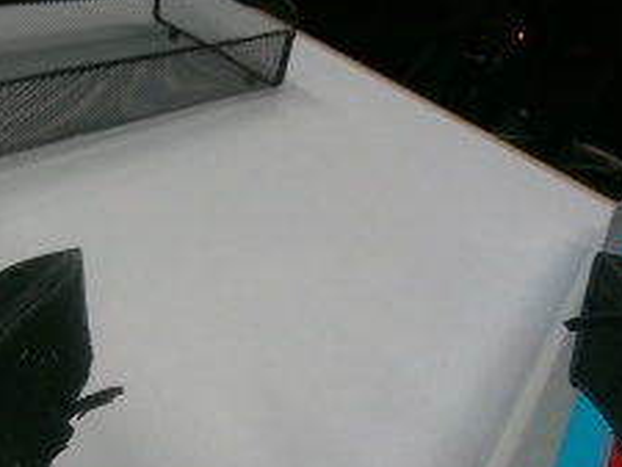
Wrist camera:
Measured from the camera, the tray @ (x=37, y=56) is 48.7 cm away.
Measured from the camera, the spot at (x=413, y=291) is 36.0 cm away.
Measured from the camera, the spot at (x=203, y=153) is 42.6 cm away.
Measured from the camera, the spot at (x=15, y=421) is 6.6 cm away.
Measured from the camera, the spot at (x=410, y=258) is 38.6 cm away.
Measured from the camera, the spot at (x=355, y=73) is 61.3 cm away.
